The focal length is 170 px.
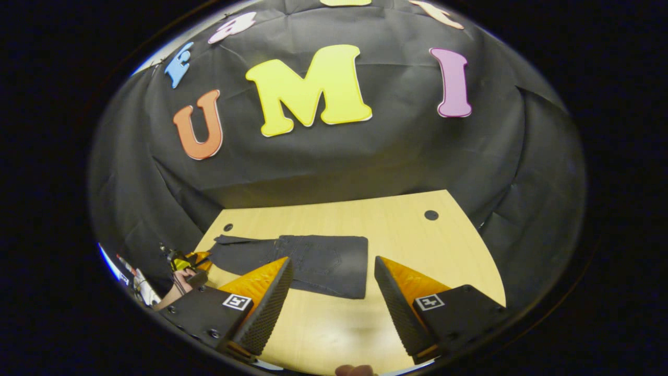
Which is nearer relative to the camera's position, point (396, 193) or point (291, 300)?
point (291, 300)

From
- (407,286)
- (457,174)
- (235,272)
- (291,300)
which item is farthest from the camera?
(457,174)

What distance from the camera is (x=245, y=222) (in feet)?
2.170

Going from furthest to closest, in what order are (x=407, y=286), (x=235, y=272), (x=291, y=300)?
(x=235, y=272) → (x=291, y=300) → (x=407, y=286)

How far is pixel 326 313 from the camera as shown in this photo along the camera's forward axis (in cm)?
30.5

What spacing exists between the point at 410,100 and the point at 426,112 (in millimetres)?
63

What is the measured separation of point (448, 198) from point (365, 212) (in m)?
0.359

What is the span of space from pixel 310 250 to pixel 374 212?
0.909 ft

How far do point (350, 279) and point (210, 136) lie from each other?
0.786 m

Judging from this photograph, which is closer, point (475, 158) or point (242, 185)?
point (475, 158)

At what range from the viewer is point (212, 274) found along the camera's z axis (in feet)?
1.345

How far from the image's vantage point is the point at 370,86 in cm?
37.8

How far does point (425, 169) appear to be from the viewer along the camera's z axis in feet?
1.770

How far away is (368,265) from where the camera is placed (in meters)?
0.419

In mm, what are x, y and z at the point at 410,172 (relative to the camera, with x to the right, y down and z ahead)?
(273, -81, 554)

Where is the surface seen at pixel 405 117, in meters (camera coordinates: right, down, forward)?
(0.209, -0.252, 0.417)

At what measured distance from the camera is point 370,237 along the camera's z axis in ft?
1.655

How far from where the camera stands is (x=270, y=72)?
0.374 metres

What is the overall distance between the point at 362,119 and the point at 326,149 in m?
0.155

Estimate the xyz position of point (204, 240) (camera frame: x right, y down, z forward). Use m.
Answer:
(-0.605, 0.253, 0.573)

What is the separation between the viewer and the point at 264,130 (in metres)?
0.500
